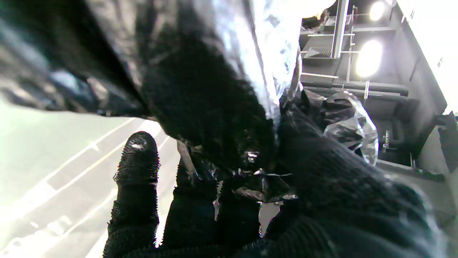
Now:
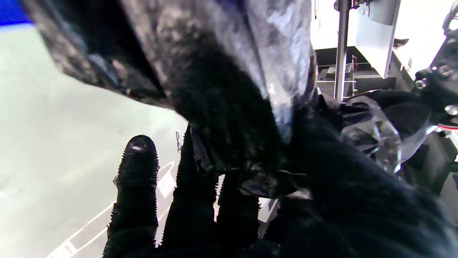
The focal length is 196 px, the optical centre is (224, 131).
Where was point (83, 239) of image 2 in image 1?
[62, 182]
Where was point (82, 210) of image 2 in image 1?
[56, 152]
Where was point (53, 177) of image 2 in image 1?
[12, 113]
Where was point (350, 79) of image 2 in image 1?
[349, 32]
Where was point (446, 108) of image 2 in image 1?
out of view
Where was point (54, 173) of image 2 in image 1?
[13, 109]
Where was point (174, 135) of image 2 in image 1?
hidden
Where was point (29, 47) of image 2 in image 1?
out of view
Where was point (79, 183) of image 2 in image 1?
[46, 121]
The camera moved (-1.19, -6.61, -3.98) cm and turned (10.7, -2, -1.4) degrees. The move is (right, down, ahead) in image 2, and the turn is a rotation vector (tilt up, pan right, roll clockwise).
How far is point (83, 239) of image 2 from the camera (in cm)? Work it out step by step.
In image 1: (62, 182)
Lens distortion: small
Without the rotation = (62, 182) rotated by (-10.7, 2, 1.4) degrees = (61, 217)
Disparity in x = 61 - 83 = -22 px
Pixels from centre = 61 - 224 = -163 px
Depth = (focal length · move right - pixels from centre · move ahead) / disparity = (196 · (-1.19) - (-163) · (-3.98)) / (-22) = (-233.24 - 648.74) / (-22) = -881.98 / (-22) = 40.1 cm
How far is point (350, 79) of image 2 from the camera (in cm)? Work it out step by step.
In image 1: (349, 32)
Lens distortion: small
Without the rotation = (349, 32) rotated by (-10.7, 2, 1.4) degrees = (351, 76)
Disparity in y = 76 - 79 = -3 px, too small to triangulate
Estimated depth ≈ 438.3 cm
